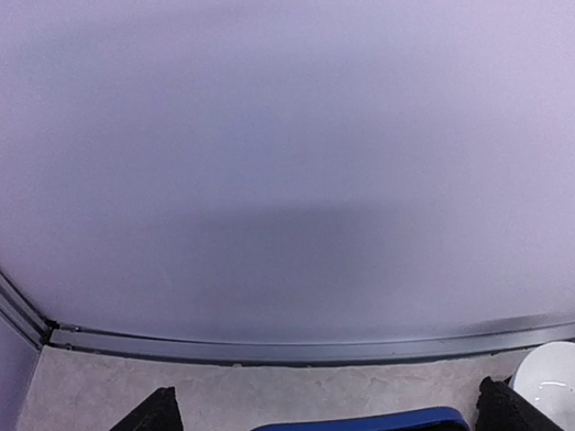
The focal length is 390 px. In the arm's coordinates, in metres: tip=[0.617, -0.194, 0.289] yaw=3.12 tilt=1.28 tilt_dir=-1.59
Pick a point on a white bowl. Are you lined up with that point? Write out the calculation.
White bowl: at (562, 378)
Going straight down, the gripper lands at: (330, 418)
Gap right in the image ≈ 0.227 m
Gap up in the image ≈ 0.081 m
Image right, in the arm's axes = (cos(yaw), sin(yaw)) = (cos(3.12), sin(3.12)) = (-1.000, 0.022)
Image up, in the arm's axes = (-sin(yaw), cos(yaw)) = (-0.022, -1.000)
Move = gap right × image right + gap up × image up = 0.227 × (-1.000, 0.022) + 0.081 × (-0.022, -1.000) = (-0.229, -0.076) m
Goal = tip + move = (0.617, -0.194) + (-0.229, -0.076) = (0.388, -0.270) m
Distance to move = √((-0.229)² + (-0.076)²) = 0.241 m
Lined up (within 0.02 m)? 0.241 ≥ 0.02, so no
